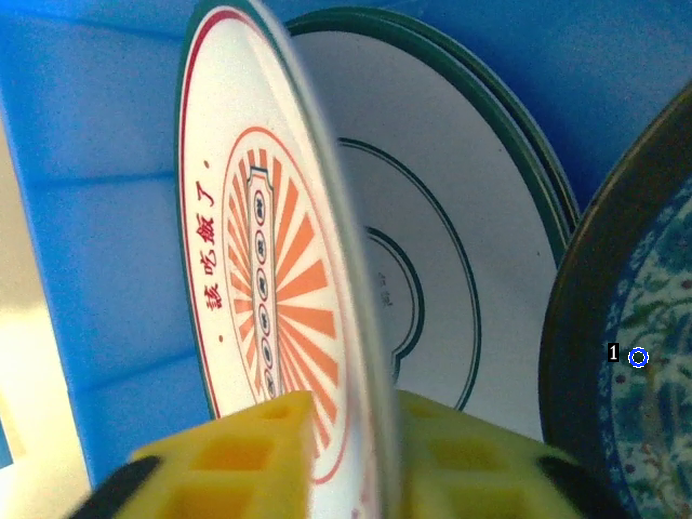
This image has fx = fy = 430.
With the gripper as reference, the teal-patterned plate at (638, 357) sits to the right.
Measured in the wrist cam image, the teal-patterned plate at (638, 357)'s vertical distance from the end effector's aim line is 0.8 inches up.
